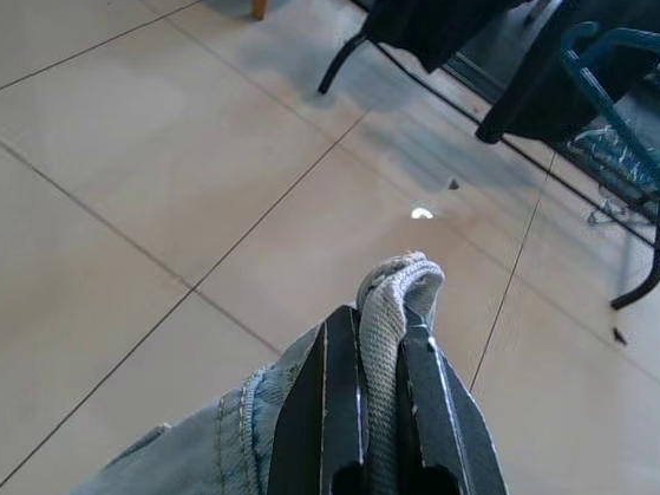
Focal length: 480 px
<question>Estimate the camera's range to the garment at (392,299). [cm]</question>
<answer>about 9.1 centimetres</answer>
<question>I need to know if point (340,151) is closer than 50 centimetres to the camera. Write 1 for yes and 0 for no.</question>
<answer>0</answer>
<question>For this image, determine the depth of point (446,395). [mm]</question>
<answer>about 75 millimetres</answer>
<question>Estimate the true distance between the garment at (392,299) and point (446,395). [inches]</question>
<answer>about 0.9 inches</answer>
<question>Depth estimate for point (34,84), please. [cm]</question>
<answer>about 91.3 centimetres</answer>
